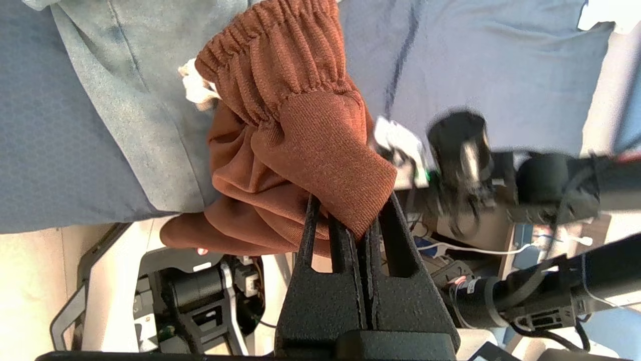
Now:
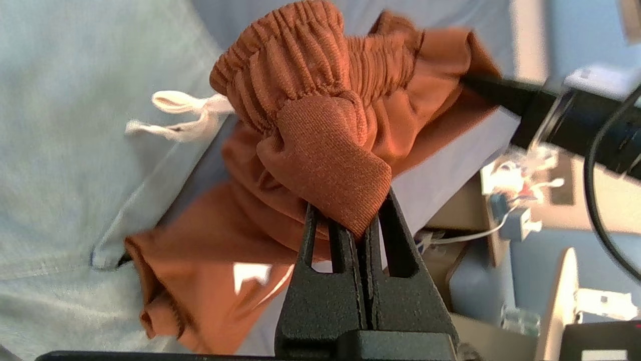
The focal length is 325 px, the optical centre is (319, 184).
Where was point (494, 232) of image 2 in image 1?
[509, 255]
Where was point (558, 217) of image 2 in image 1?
hidden
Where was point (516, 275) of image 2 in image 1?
hidden
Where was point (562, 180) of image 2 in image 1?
[591, 239]
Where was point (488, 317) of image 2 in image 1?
hidden
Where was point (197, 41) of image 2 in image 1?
out of view
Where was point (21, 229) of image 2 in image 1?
out of view
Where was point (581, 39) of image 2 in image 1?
out of view
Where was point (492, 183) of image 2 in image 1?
hidden
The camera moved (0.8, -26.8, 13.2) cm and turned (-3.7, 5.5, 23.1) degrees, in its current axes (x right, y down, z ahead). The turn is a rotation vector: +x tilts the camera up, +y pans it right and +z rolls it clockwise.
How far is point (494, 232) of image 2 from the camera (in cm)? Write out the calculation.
Same point in image 1: (509, 255)
Lens distortion: small
Corrected for the turn = (509, 255) rotated by (3.7, -5.5, -23.1) degrees = (477, 161)
Parallax in y = 161 - 232 = -71 px
Pixels from centre = 161 - 184 = -23 px
Depth = (focal length × move down - pixels from centre × move ahead) / parallax = (325 × (-26.8) - (-23) × 13.2) / (-71) = (-8710 - (-303.6)) / (-71) = -8406.4 / (-71) = 118.4 cm
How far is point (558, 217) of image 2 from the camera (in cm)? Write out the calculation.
Same point in image 1: hidden, so can't triangulate
Estimated depth ≈ 131.8 cm
